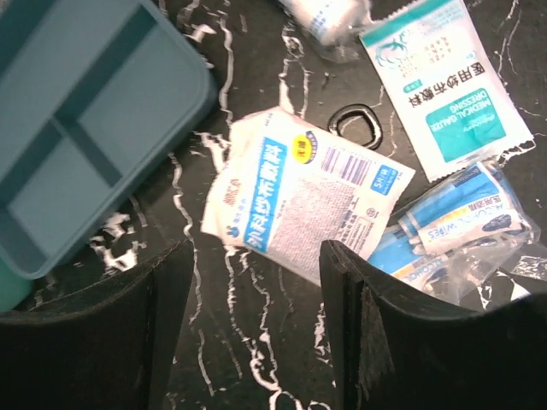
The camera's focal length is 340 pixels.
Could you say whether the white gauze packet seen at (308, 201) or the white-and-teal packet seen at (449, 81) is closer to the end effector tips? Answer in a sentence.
Relative to the fingertips, the closer of the white gauze packet seen at (308, 201) and the white-and-teal packet seen at (449, 81) is the white gauze packet.
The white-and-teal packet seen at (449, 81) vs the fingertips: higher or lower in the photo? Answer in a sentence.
The white-and-teal packet seen at (449, 81) is higher in the photo.
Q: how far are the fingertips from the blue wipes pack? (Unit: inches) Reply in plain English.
Straight-line range from the fingertips to the blue wipes pack: 4.4 inches.
